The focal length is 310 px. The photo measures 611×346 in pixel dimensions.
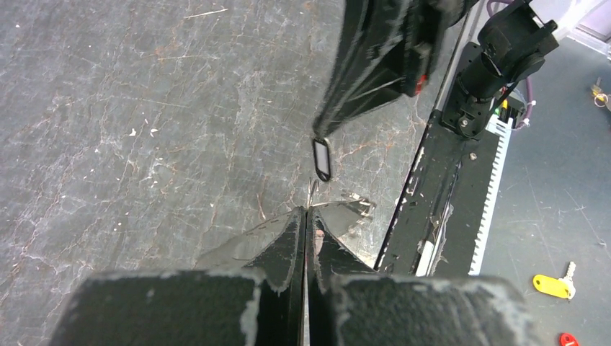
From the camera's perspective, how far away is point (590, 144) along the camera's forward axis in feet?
1.708

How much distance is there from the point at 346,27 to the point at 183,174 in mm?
269

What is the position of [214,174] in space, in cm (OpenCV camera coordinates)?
(-12.2, 0.1, 39.5)

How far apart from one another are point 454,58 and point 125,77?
528 millimetres

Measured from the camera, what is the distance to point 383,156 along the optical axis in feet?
1.463

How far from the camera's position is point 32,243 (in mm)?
332

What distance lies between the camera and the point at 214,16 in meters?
0.490

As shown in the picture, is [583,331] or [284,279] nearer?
[284,279]

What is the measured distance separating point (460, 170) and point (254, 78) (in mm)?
331

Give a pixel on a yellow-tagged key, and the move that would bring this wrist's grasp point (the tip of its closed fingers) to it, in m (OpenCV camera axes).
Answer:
(551, 285), offset (0.320, 0.129, 0.257)

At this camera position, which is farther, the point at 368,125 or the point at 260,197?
the point at 368,125

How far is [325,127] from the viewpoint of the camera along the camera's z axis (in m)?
0.250

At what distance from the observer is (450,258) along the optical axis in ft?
1.321

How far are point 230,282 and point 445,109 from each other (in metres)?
0.519

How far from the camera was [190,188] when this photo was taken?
0.383m

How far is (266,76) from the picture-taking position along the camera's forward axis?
46.4cm

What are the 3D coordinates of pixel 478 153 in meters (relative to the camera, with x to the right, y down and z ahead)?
(0.255, -0.030, 0.472)

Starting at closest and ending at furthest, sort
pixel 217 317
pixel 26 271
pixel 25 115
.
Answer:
pixel 217 317
pixel 26 271
pixel 25 115
